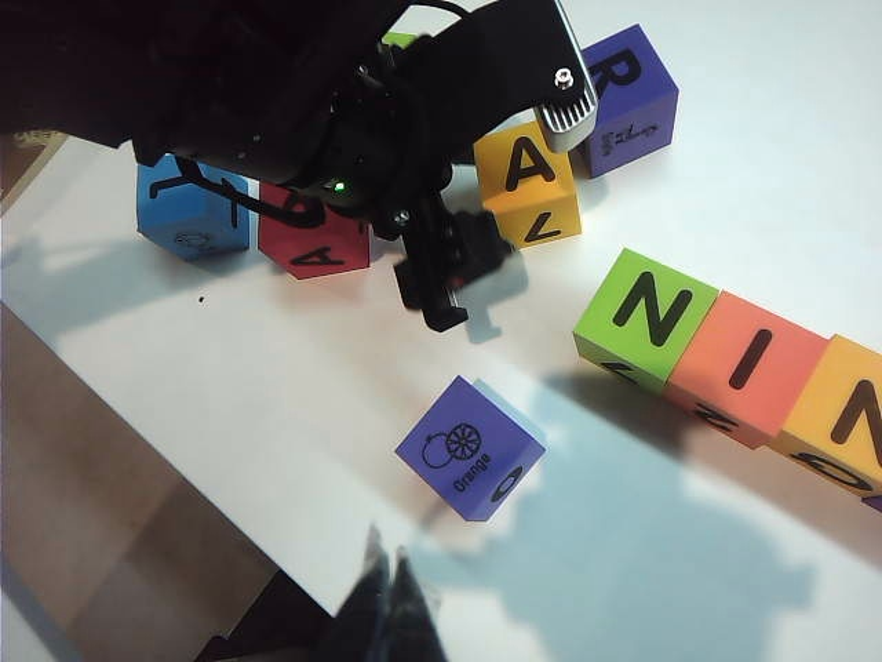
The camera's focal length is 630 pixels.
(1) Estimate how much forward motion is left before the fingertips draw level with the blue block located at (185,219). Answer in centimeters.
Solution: About 31.7 centimeters.
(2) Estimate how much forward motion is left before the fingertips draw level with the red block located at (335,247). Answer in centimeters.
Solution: About 29.2 centimeters.
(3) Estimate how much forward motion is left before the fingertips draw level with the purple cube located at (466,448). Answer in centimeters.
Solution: About 17.7 centimeters.
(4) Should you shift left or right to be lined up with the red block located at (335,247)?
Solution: Left.
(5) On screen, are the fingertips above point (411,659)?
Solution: Yep.
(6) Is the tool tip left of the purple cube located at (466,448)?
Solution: Yep.
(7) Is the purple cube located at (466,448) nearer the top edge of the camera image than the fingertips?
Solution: Yep.
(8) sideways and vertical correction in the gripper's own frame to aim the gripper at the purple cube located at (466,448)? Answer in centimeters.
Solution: Right 1.4 centimeters, then down 13.6 centimeters.
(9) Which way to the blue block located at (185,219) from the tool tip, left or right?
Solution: Left.
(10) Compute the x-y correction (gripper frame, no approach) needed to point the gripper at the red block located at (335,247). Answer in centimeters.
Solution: Left 6.7 centimeters, then down 7.7 centimeters.
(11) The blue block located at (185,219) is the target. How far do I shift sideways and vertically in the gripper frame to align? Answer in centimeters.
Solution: Left 16.8 centimeters, then down 7.0 centimeters.
